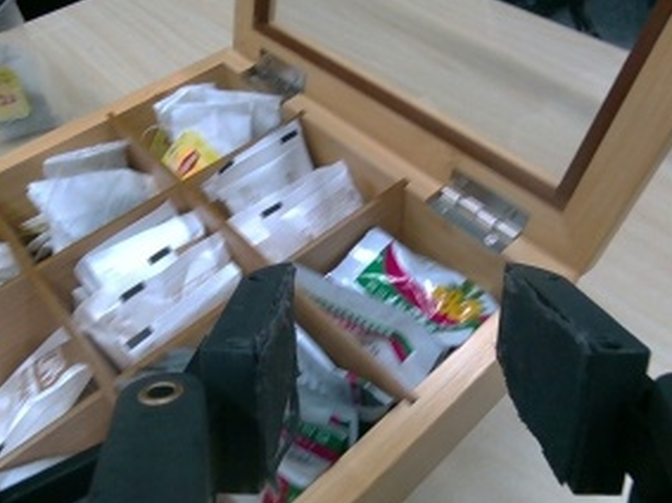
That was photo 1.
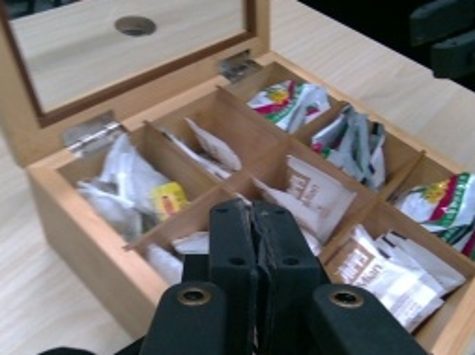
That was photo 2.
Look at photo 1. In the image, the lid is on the right.
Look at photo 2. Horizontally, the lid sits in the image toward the left.
